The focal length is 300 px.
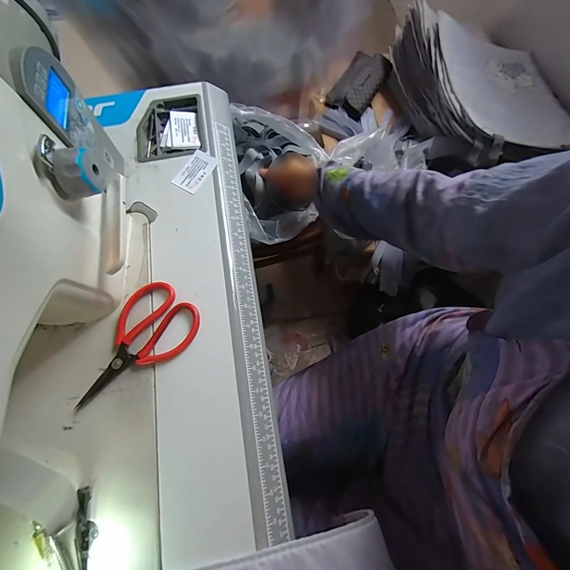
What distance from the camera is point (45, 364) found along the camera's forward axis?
0.350 m

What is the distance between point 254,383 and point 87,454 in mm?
189

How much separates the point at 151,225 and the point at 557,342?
0.434 metres

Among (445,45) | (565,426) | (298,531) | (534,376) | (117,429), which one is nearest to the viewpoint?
(565,426)

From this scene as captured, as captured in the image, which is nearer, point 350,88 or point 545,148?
point 545,148

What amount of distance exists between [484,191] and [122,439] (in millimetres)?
445

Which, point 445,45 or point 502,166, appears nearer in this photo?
point 502,166

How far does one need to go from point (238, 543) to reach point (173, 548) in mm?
62

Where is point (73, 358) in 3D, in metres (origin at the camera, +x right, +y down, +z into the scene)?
(-0.247, 0.086, 0.354)

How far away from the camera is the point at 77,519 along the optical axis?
29.3 centimetres

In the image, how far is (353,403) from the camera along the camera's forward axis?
47.3cm

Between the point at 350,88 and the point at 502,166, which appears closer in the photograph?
the point at 502,166

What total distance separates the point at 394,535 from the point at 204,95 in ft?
2.298

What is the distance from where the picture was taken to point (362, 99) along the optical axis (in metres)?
0.917

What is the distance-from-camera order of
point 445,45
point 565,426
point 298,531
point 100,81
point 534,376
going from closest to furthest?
point 565,426, point 534,376, point 298,531, point 100,81, point 445,45

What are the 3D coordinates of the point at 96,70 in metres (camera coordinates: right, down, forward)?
(-0.406, -0.461, 0.652)

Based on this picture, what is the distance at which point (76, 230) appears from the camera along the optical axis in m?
0.291

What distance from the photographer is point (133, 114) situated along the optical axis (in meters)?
0.464

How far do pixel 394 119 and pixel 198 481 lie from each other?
1042mm

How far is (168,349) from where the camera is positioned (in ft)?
1.148

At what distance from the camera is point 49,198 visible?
262 millimetres

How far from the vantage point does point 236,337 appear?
361 millimetres

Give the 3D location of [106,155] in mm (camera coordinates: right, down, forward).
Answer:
(-221, -161, 376)
